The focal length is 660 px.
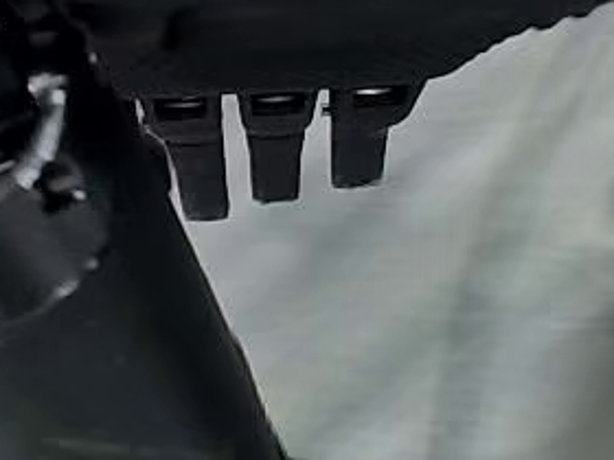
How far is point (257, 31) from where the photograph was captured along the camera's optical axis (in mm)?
62

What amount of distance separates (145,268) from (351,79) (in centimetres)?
3.2

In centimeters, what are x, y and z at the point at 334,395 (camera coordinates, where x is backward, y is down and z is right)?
(-61.0, 15.3, 2.4)

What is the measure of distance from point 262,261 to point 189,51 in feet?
1.87

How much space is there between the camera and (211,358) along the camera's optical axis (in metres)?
0.07

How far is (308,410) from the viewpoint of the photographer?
0.62 meters

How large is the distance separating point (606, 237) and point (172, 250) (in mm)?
560

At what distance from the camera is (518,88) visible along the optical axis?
58.8 cm

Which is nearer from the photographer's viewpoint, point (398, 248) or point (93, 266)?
point (93, 266)

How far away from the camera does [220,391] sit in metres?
0.07

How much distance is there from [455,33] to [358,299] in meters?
0.55

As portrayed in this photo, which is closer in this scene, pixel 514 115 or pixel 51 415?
pixel 51 415

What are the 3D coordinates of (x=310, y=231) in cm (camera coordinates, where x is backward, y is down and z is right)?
(-62.2, 0.2, 0.2)

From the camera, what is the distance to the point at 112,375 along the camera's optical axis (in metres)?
0.06

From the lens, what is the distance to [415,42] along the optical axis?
6.8 centimetres

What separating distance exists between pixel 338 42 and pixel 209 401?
38mm

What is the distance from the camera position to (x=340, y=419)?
609 mm

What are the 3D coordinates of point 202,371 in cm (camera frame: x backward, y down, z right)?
(-6.6, 1.4, -1.1)

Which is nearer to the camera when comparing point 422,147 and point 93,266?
point 93,266

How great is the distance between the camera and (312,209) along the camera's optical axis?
2.041 feet

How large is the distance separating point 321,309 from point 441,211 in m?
0.14
